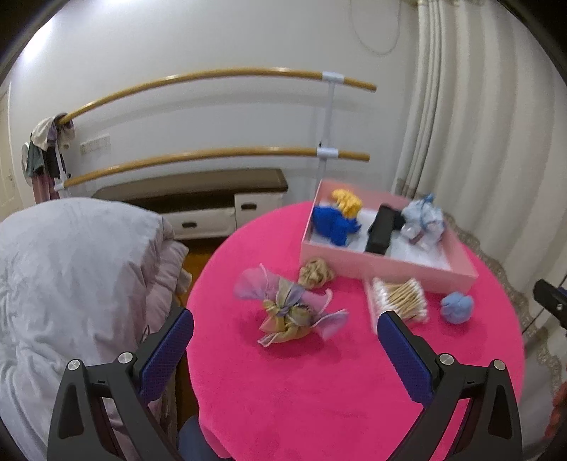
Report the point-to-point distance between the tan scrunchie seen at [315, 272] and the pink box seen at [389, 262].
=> Best guess: 4 inches.
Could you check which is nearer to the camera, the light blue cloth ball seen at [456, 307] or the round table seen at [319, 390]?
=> It looks like the round table is nearer.
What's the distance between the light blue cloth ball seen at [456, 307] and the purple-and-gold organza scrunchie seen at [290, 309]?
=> roughly 9 inches
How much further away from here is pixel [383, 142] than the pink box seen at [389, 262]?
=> I'd say 47 inches.
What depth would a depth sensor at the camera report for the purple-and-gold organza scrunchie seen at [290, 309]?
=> Its depth is about 9 inches.
